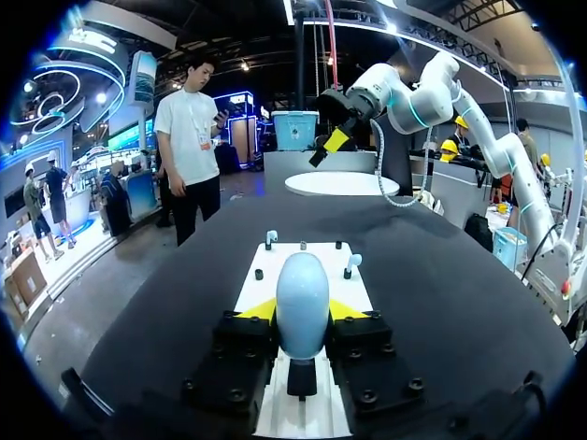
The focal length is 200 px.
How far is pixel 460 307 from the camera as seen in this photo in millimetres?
161

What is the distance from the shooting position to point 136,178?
85.66 inches

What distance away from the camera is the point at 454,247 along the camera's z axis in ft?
0.981

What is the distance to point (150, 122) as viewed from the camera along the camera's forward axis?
13.047 feet

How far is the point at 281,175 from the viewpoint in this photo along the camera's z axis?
1.350 meters

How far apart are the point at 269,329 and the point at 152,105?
3.831 metres

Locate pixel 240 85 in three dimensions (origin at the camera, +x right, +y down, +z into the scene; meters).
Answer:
(-1.555, -3.874, 4.561)

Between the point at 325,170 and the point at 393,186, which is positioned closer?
the point at 393,186

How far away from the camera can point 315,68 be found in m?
3.871

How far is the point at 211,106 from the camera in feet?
3.433

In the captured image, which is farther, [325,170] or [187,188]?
[325,170]

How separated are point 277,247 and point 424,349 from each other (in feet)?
0.896

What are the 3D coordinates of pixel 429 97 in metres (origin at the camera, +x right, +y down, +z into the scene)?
(0.290, -0.270, 0.288)

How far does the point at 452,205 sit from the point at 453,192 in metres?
0.136

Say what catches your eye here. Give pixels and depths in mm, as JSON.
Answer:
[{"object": "pale blue earbud case", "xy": [302, 290], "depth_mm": 82}]

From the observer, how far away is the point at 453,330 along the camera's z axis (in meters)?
0.135

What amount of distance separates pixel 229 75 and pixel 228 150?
251.1cm

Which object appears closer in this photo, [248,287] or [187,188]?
[248,287]
